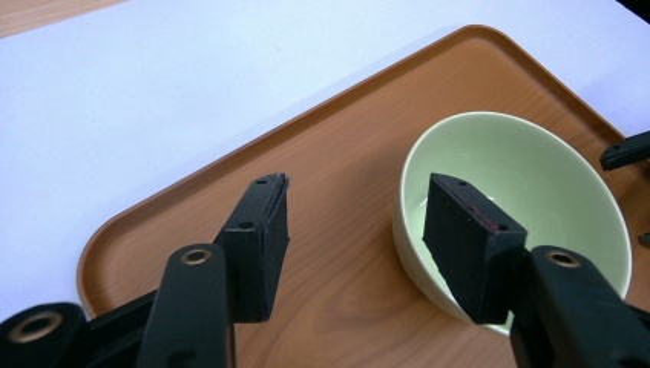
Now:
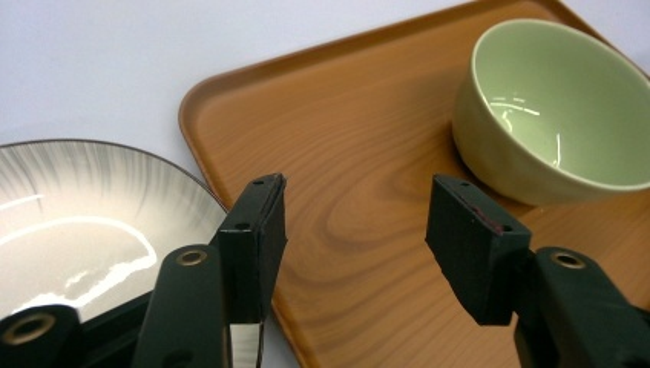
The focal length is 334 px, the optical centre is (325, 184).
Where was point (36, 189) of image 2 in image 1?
out of view
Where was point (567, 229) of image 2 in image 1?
hidden
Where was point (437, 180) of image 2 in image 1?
on the gripper
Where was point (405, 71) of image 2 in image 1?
[346, 153]
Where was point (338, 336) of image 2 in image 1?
out of view
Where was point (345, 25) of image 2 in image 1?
[275, 101]
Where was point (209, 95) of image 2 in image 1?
[113, 235]
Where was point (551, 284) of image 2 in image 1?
on the gripper
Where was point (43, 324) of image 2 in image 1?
on the gripper
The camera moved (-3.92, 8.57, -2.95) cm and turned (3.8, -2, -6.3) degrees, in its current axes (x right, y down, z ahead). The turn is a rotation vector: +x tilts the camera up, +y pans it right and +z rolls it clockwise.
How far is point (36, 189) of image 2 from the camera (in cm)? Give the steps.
Same point in image 1: out of view, so can't triangulate
Depth ≈ 16.3 cm
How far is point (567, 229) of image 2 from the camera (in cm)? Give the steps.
Same point in image 1: hidden, so can't triangulate
Depth ≈ 22.3 cm
